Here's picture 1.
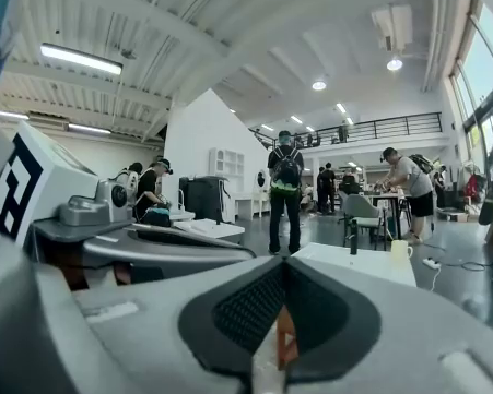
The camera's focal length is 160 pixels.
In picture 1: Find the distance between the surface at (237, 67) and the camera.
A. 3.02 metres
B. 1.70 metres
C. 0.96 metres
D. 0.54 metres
B
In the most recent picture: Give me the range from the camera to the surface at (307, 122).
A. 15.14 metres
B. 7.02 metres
B
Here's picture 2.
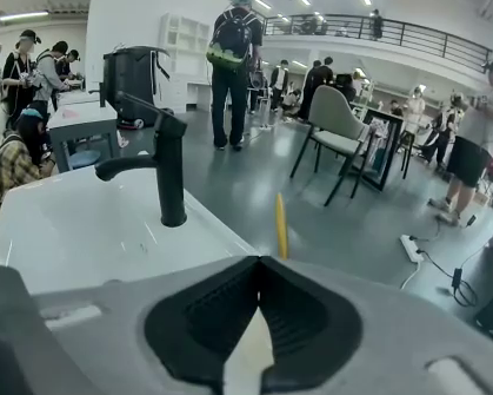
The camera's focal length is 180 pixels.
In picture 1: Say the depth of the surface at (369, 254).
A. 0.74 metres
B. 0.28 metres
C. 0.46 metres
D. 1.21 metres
A
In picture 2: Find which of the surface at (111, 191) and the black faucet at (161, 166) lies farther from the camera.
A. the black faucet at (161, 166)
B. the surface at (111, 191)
B
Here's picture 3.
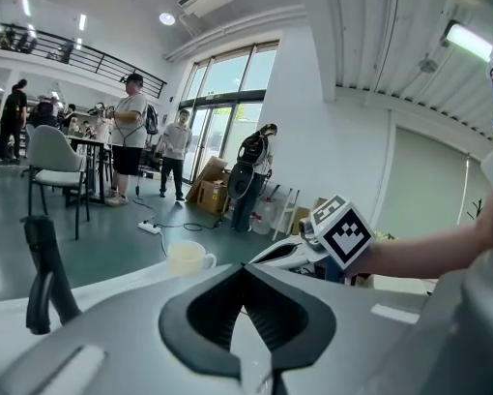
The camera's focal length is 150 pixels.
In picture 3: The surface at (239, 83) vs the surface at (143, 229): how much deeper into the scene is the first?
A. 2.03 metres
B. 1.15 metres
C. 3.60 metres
A
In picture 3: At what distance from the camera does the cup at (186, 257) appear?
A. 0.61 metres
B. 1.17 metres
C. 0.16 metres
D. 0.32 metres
D
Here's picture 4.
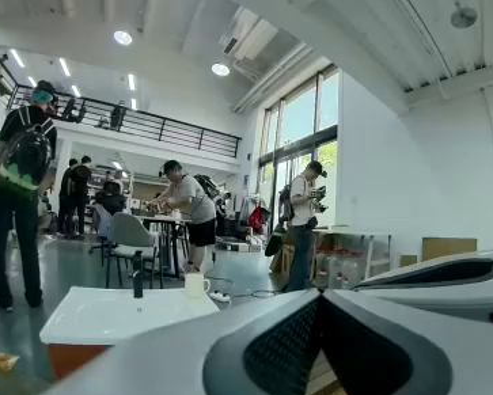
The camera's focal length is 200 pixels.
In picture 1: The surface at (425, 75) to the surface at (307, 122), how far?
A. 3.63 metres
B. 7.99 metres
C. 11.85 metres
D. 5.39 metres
D
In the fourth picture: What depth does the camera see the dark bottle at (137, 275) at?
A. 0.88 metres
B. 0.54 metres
A
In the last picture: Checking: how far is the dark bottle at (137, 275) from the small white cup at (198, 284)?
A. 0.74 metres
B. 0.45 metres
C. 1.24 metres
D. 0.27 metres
D
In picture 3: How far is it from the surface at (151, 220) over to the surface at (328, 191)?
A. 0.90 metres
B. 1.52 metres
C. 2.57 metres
C
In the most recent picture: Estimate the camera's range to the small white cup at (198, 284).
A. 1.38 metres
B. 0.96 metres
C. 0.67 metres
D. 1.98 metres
B
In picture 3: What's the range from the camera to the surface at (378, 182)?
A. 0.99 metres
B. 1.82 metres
B
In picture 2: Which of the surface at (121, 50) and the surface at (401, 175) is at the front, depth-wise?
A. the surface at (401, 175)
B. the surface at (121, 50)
B
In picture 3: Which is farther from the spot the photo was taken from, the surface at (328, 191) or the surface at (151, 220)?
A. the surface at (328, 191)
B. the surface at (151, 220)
A
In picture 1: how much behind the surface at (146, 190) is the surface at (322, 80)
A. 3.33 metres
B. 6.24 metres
A
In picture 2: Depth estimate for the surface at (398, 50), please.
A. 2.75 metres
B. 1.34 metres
A
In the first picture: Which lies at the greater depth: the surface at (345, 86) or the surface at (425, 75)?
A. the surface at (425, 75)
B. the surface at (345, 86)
B
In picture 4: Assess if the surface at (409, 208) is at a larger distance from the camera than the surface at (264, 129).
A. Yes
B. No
B
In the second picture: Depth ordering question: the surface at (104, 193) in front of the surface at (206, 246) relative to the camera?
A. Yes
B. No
B
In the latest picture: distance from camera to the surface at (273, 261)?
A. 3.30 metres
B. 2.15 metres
A
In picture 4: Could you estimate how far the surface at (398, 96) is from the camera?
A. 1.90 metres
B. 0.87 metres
A
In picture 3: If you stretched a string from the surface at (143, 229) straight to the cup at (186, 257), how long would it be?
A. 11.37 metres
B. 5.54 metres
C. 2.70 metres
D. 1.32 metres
D
